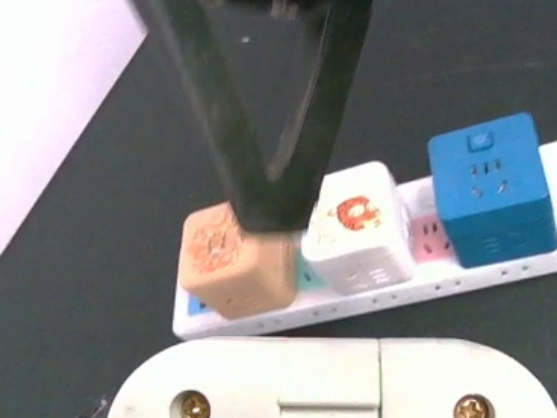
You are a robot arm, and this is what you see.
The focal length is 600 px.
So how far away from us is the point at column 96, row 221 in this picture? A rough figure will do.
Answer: 0.57 m
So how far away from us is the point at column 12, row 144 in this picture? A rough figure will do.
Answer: 0.66 m
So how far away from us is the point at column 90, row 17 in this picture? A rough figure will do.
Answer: 0.71 m
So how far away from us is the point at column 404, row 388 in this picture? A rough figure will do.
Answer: 0.08 m
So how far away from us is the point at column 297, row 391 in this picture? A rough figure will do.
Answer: 0.08 m
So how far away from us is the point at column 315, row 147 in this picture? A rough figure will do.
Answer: 0.14 m
